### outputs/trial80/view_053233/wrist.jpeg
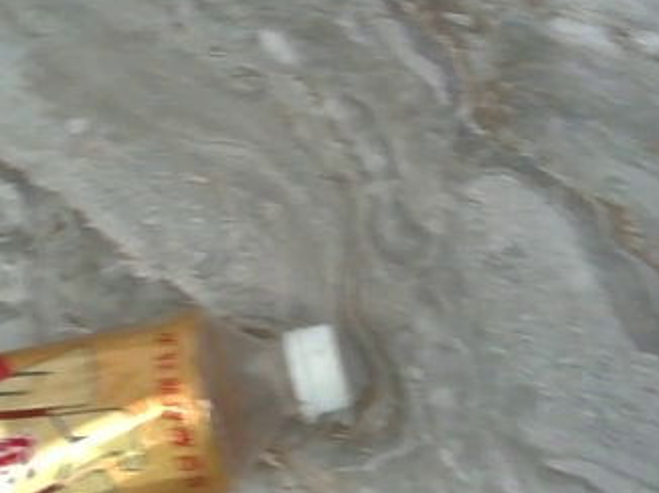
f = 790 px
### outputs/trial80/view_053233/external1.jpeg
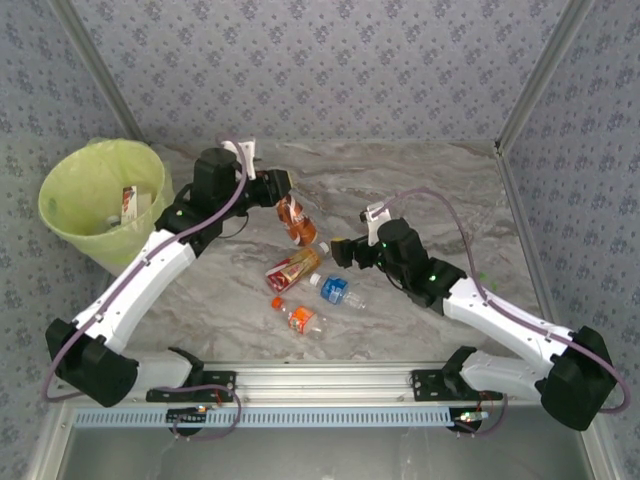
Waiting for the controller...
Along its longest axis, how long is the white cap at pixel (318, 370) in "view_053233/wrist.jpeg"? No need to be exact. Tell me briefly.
That's around 30mm.
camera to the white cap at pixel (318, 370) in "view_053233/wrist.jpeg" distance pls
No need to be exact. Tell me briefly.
I'd say 265mm.
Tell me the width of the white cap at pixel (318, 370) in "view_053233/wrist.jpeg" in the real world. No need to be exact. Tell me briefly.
Approximately 19mm.
